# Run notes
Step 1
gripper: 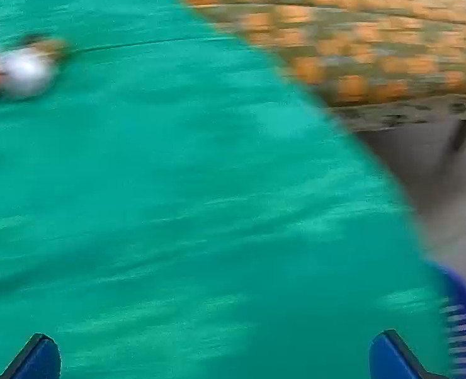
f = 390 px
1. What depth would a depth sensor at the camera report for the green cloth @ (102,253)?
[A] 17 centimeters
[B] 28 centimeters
[A]
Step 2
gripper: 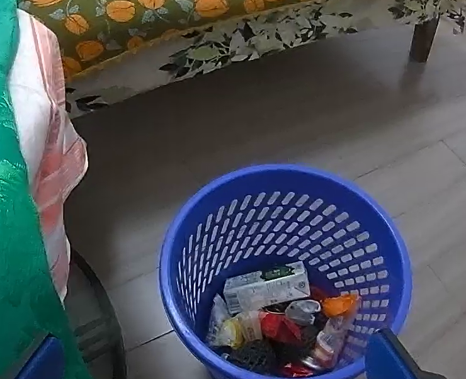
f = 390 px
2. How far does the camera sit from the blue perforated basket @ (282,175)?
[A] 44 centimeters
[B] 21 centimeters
[A]
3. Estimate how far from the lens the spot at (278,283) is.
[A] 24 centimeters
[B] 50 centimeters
[B]
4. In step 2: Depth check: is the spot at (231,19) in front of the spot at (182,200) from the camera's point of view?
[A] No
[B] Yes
[B]
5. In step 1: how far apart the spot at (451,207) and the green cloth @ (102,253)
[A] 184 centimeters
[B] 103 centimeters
[B]
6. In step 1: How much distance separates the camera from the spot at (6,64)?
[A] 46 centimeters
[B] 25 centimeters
[B]
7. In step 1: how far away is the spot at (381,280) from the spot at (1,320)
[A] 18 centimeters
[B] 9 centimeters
[A]
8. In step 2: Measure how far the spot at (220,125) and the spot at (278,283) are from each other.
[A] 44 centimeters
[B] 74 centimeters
[A]
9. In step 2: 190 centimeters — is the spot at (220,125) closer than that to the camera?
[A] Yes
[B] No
[A]
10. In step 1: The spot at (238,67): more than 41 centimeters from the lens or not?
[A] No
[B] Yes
[A]
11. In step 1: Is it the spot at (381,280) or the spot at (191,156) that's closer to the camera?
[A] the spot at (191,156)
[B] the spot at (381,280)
[B]
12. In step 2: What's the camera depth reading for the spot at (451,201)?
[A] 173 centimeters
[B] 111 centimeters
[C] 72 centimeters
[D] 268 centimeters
[C]
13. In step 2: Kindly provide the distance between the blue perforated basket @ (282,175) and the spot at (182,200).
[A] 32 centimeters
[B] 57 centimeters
[A]
